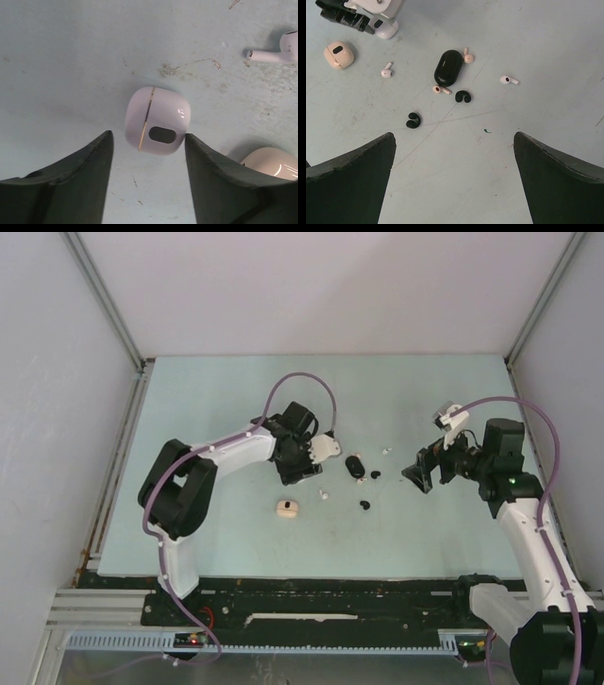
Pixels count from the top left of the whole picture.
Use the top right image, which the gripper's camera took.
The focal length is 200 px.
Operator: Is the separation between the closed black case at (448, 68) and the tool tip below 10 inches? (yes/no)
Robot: Yes
